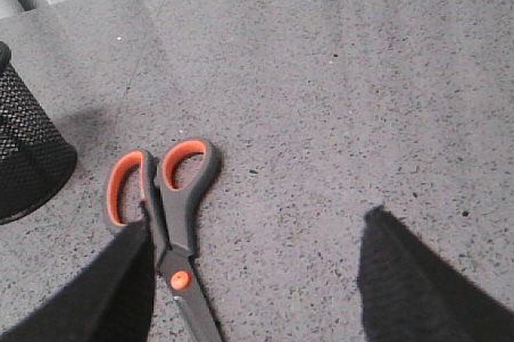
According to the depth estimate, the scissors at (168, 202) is 331 mm from the camera.
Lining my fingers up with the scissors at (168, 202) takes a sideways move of 52 mm to the left.
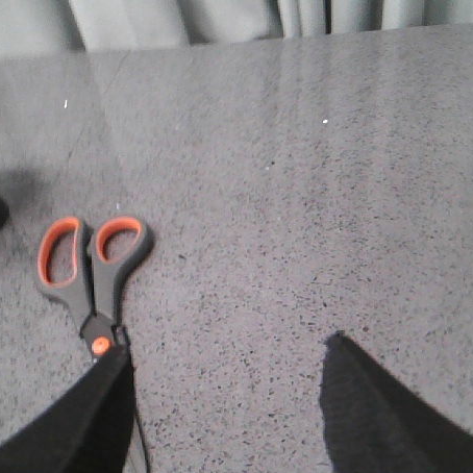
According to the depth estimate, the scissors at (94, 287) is 318 mm from the camera.
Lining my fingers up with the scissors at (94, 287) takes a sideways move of 83 mm to the left.
